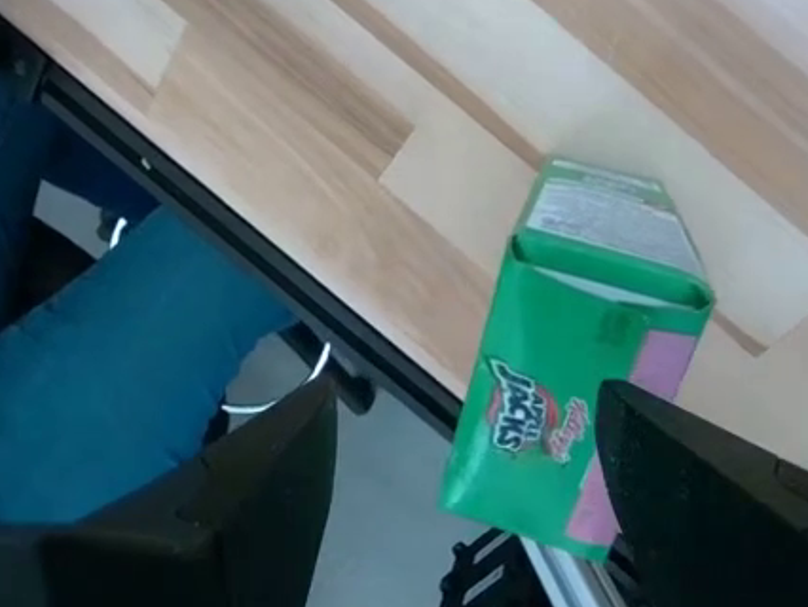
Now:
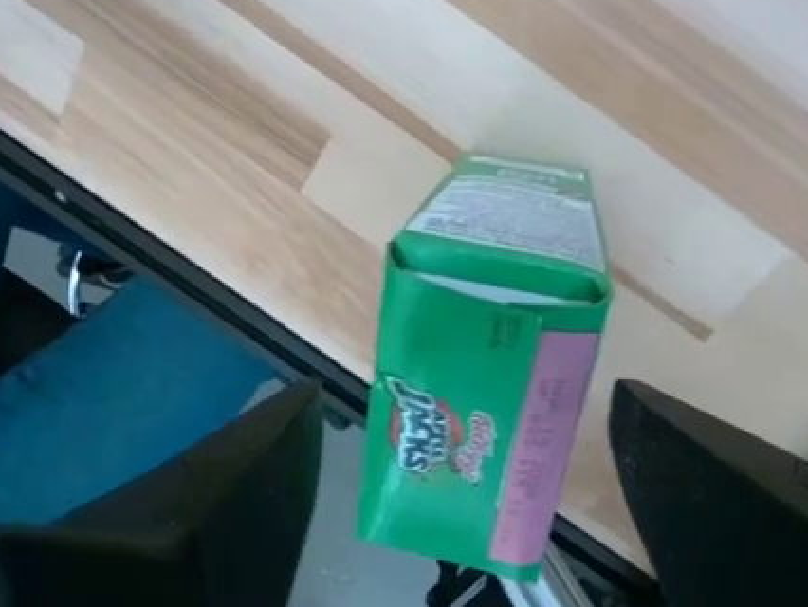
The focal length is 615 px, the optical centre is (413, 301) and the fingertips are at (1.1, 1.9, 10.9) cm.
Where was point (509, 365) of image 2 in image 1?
[612, 358]
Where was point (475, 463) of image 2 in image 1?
[565, 446]
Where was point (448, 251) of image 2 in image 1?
[564, 249]
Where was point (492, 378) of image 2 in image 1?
[594, 369]
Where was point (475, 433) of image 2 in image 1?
[570, 418]
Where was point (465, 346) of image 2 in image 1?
[572, 337]
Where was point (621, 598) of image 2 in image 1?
[644, 594]
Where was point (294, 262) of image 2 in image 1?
[365, 246]
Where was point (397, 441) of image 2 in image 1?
[494, 419]
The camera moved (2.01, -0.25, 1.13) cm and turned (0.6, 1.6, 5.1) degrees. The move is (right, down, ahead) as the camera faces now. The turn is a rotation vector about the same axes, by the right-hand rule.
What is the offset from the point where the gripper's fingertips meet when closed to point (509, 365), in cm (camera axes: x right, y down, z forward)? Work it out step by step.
Same point in image 1: (612, 358)
Lens distortion: small
Corrected for the turn = (612, 358) rotated by (-0.6, -1.6, -5.1) degrees = (598, 347)
Parallax in x = 598 - 509 = 89 px
Pixels from centre = 598 - 413 = 185 px
Depth = (focal length * move right - pixels from centre * move ahead) / parallax = (615 * 2.01 - 185 * 1.13) / 89 = (1236.15 - 209.05) / 89 = 1027.1 / 89 = 11.5 cm
Right of the camera = (x - centre x) * depth / focal length = (509 - 413) * 11.5 / 615 = 1.8 cm
Down from the camera = (y - centre y) * depth / focal length = (365 - 301) * 11.5 / 615 = 1.2 cm
From the fingertips = (right, down, depth) - fingertips = (1.8, 1.2, 11.5) - (1.1, 1.9, 10.9) = (0.7, -0.7, 0.6) cm
Between the fingers? maybe
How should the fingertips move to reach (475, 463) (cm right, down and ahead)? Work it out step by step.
Same point in image 1: (565, 446)
Lens distortion: small
Corrected for the turn = (565, 446) rotated by (-0.6, -1.6, -5.1) degrees = (560, 439)
Parallax in x = 560 - 475 = 85 px
Pixels from centre = 560 - 413 = 147 px
Depth = (focal length * move right - pixels from centre * move ahead) / parallax = (615 * 2.01 - 147 * 1.13) / 85 = (1236.15 - 166.11) / 85 = 1070.04 / 85 = 12.6 cm
Right of the camera = (x - centre x) * depth / focal length = (475 - 413) * 12.6 / 615 = 1.3 cm
Down from the camera = (y - centre y) * depth / focal length = (463 - 301) * 12.6 / 615 = 3.3 cm
From the fingertips = (right, down, depth) - fingertips = (1.3, 3.3, 12.6) - (1.1, 1.9, 10.9) = (0.2, 1.4, 1.7) cm
Between the fingers? no
